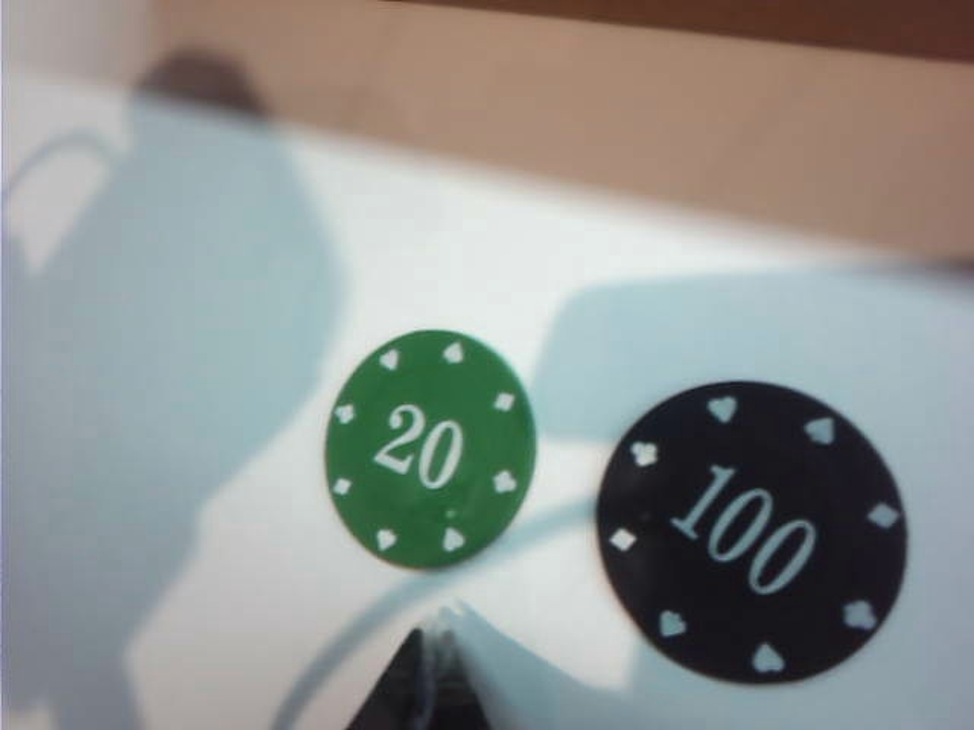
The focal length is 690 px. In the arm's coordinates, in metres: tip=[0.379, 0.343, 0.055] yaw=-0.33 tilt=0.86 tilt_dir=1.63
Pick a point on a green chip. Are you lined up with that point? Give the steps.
Green chip: pixel (429, 447)
Spot straight below the gripper: (470, 621)
Gap right in the picture ~ -0.007 m
Gap up in the picture ~ 0.026 m
Picture right, in the arm's axes = (cos(yaw), sin(yaw)) = (cos(-0.33), sin(-0.33)) = (0.946, -0.324)
Picture up, in the arm's axes = (-sin(yaw), cos(yaw)) = (0.324, 0.946)
Move = gap right * picture right + gap up * picture up = -0.007 * (0.946, -0.324) + 0.026 * (0.324, 0.946) = (0.002, 0.027) m
New position = tip + move = (0.379, 0.343) + (0.002, 0.027) = (0.381, 0.370) m
Distance to move = sqrt(0.002**2 + 0.027**2) = 0.027 m
Lined up (within 0.02 m)? 0.027 >= 0.02, so no
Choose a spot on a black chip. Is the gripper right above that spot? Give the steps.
Black chip: pixel (749, 526)
Spot straight below the gripper: (470, 621)
Gap right in the picture ~ 0.042 m
Gap up in the picture ~ 0.014 m
Picture right, in the arm's axes = (cos(yaw), sin(yaw)) = (cos(-0.33), sin(-0.33)) = (0.946, -0.324)
Picture up, in the arm's axes = (-sin(yaw), cos(yaw)) = (0.324, 0.946)
Move = gap right * picture right + gap up * picture up = 0.042 * (0.946, -0.324) + 0.014 * (0.324, 0.946) = (0.044, 0.000) m
New position = tip + move = (0.379, 0.343) + (0.044, 0.000) = (0.423, 0.343) m
Distance to move = sqrt(0.044**2 + 0.000**2) = 0.044 m
Lined up (within 0.02 m)? 0.044 >= 0.02, so no
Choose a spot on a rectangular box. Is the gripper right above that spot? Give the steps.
Rectangular box: pixel (609, 107)
Spot straight below the gripper: (470, 621)
Gap right in the picture ~ 0.025 m
Gap up in the picture ~ 0.079 m
Picture right, in the arm's axes = (cos(yaw), sin(yaw)) = (cos(-0.33), sin(-0.33)) = (0.946, -0.324)
Picture up, in the arm's axes = (-sin(yaw), cos(yaw)) = (0.324, 0.946)
Move = gap right * picture right + gap up * picture up = 0.025 * (0.946, -0.324) + 0.079 * (0.324, 0.946) = (0.049, 0.067) m
New position = tip + move = (0.379, 0.343) + (0.049, 0.067) = (0.428, 0.410) m
Distance to move = sqrt(0.049**2 + 0.067**2) = 0.083 m
Lined up (within 0.02 m)? 0.083 >= 0.02, so no
